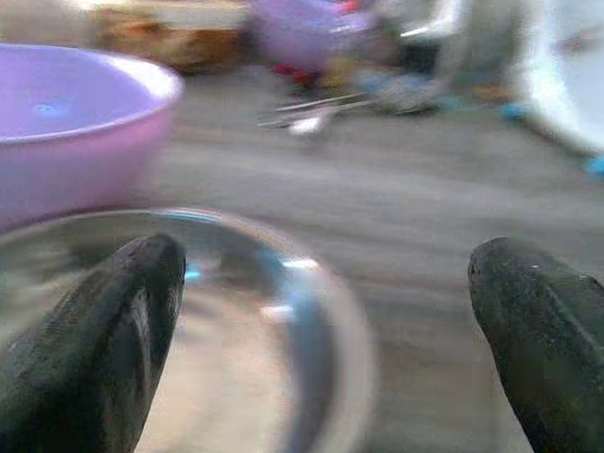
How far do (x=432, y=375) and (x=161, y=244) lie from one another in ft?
0.372

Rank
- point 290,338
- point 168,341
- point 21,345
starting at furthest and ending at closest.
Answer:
1. point 290,338
2. point 168,341
3. point 21,345

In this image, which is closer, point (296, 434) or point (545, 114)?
point (296, 434)

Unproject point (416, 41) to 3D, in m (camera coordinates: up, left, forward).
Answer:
(0.212, -0.131, 0.521)

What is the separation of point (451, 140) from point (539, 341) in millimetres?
336

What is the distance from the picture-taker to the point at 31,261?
6.28 inches

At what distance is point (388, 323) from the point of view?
18.0cm

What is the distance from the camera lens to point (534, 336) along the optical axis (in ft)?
0.242

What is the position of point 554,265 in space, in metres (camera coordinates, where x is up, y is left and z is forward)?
(-0.007, -0.044, 0.079)

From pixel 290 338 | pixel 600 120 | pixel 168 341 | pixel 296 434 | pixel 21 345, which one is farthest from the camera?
pixel 600 120

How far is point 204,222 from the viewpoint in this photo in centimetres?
18.0

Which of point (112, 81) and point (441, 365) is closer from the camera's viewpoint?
point (441, 365)

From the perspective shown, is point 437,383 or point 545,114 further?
point 545,114

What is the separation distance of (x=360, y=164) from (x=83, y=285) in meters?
0.261

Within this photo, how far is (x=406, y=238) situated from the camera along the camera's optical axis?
0.787 feet

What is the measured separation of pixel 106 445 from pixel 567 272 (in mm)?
78

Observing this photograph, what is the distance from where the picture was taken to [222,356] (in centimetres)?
15.0

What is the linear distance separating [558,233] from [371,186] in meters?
0.112

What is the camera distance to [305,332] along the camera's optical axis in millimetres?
154

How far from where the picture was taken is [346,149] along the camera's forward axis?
1.106ft

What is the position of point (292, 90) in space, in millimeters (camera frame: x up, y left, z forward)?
(135, 10, 445)

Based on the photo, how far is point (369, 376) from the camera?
0.512ft
